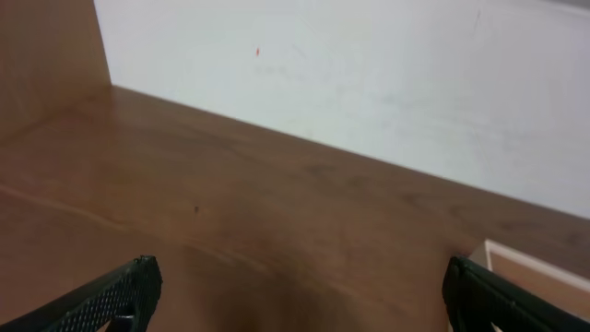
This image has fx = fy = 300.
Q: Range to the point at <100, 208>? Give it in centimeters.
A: Around 45 centimeters
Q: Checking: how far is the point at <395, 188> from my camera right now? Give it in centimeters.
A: Around 62 centimeters
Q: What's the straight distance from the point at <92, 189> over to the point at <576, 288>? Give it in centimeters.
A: Around 71 centimeters
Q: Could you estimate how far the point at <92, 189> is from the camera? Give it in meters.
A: Around 0.48 meters
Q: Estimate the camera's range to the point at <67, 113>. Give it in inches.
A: Around 24 inches
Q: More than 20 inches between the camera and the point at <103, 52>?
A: Yep
